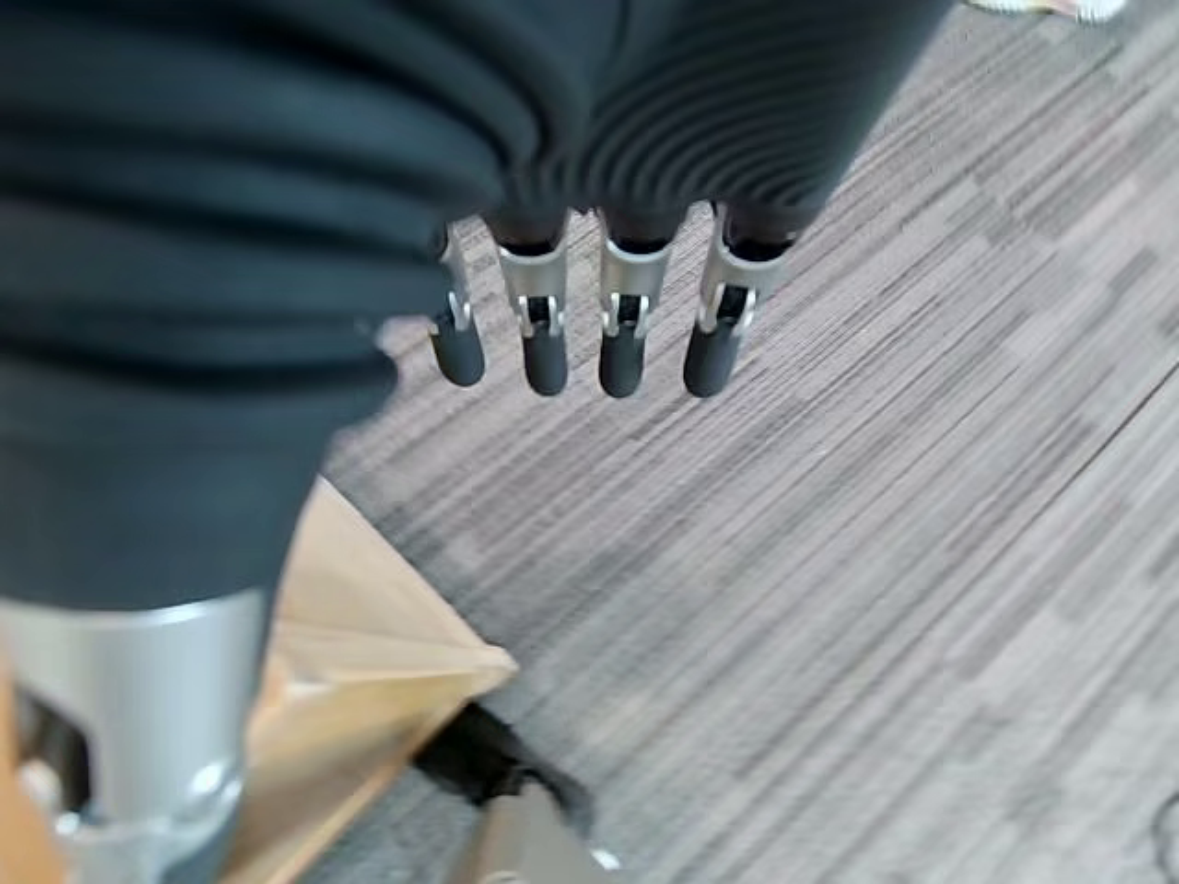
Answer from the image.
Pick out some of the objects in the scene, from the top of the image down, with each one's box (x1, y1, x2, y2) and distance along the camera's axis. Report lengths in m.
black plastic part: [431, 315, 484, 387], 0.166 m
black plastic part: [683, 320, 741, 398], 0.156 m
black plastic part: [521, 322, 567, 396], 0.176 m
black plastic part: [599, 324, 645, 398], 0.171 m
black plastic part: [414, 704, 593, 838], 0.534 m

